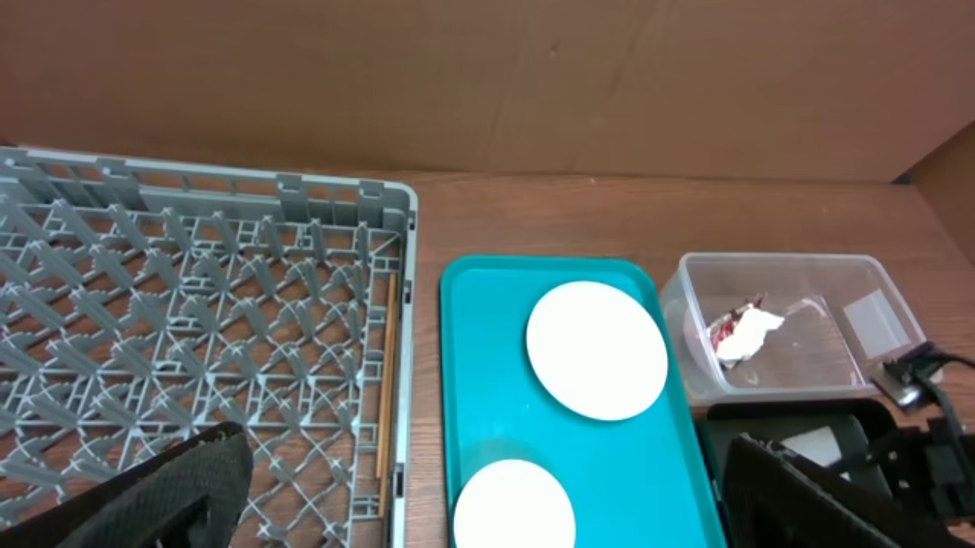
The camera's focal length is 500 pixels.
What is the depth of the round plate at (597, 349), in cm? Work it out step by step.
True size ≈ 17.8 cm
Opposite edges: (597, 283), (597, 419)
Size in pixels = 419 - 283 = 136 px
Distance from the camera = focal length × true size / size in pixels = 500 × 17.8 / 136 = 65.4 cm
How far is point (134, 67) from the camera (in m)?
0.544
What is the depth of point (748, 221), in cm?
82.3
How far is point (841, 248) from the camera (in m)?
0.832
